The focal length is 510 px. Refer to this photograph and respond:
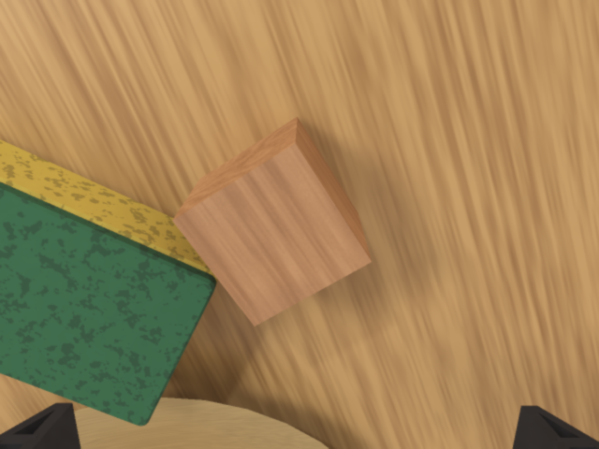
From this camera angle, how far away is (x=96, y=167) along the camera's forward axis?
201 millimetres

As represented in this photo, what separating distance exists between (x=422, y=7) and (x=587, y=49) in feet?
0.202

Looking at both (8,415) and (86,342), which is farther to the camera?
(8,415)

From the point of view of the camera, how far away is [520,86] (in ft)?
0.617

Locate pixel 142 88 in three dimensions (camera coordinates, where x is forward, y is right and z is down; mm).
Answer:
(189, -58, -50)

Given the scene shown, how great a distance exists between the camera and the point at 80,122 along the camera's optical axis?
19.4 cm

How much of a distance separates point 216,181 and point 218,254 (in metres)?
0.027

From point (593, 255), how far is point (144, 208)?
0.184 metres

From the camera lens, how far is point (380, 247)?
0.212 meters

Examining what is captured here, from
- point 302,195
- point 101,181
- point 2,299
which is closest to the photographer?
point 302,195

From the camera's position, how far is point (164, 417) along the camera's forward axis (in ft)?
0.744

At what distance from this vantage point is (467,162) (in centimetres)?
19.9

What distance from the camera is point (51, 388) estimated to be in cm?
19.4

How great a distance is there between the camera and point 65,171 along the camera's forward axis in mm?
197

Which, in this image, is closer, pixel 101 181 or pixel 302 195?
pixel 302 195

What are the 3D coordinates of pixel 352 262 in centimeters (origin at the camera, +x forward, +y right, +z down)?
(16.4, 1.7, 1.2)

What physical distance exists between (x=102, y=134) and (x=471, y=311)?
0.553 ft
